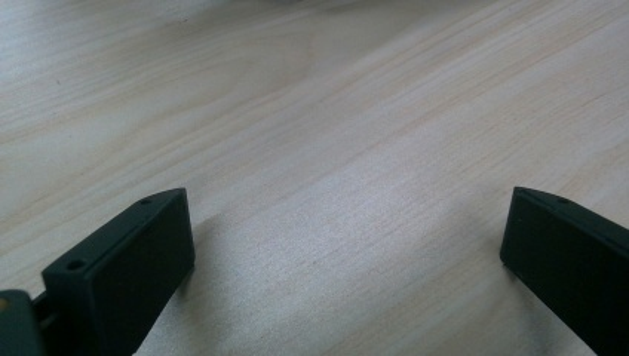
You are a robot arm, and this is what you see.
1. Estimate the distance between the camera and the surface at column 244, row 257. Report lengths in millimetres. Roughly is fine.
95
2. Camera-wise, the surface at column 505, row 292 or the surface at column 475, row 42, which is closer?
surface at column 505, row 292
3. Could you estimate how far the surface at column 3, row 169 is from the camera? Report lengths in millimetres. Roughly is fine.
106
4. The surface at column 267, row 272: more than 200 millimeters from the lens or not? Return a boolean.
false
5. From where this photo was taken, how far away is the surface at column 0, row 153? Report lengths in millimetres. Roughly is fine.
109
